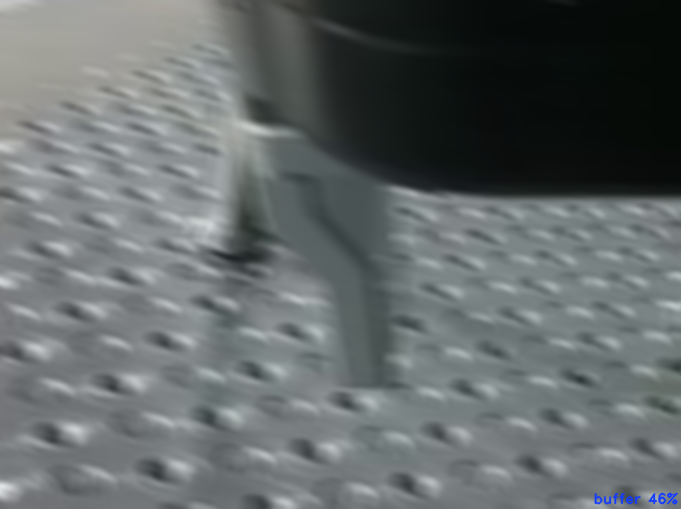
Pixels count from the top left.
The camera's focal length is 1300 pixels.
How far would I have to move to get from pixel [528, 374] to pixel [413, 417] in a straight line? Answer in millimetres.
Approximately 36 mm
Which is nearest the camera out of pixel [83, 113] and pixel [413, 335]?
Pixel [413, 335]
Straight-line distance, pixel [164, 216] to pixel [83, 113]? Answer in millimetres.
Approximately 64 mm
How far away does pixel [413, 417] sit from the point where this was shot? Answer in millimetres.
Approximately 262 mm
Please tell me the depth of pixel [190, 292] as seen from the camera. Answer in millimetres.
Approximately 293 mm
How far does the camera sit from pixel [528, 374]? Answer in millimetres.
Approximately 285 mm
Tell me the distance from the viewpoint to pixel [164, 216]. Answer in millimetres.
Approximately 328 mm
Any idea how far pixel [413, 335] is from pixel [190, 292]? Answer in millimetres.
Approximately 50 mm
